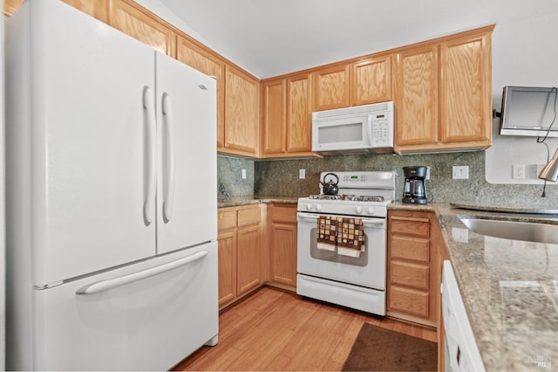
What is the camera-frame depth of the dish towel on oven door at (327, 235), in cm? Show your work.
Edge pixels: (327, 215), (326, 250)
Real size across the view ≈ 29.8 cm
Size in the image = sqrt((327 - 326)^2 + (250 - 215)^2) = 35 px
Focal length ≈ 260 px
Distance from the camera = focal length * real size / size in the image = 260 * 29.8 / 35 = 221.4 cm
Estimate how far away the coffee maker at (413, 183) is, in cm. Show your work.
Edge pixels: (415, 166), (414, 203)
Real size across the view ≈ 32.3 cm
Size in the image = sqrt((415 - 414)^2 + (203 - 166)^2) = 37 px
Distance from the camera = focal length * real size / size in the image = 260 * 32.3 / 37 = 227.0 cm
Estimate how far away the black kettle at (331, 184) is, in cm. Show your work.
Edge pixels: (329, 172), (329, 195)
Real size across the view ≈ 23.6 cm
Size in the image = 195 - 172 = 23 px
Distance from the camera = focal length * real size / size in the image = 260 * 23.6 / 23 = 266.8 cm
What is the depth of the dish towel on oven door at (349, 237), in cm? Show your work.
Edge pixels: (351, 217), (351, 257)
Real size across the view ≈ 32.2 cm
Size in the image = 257 - 217 = 40 px
Distance from the camera = focal length * real size / size in the image = 260 * 32.2 / 40 = 209.3 cm
